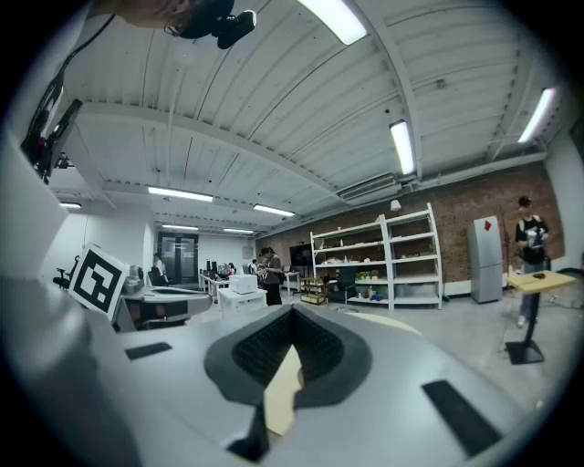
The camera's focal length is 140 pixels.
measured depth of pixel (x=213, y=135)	1.3 metres
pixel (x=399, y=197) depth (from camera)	2.8 metres
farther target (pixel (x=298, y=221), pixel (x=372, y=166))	Pixel (x=298, y=221)
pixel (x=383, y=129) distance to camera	1.5 metres
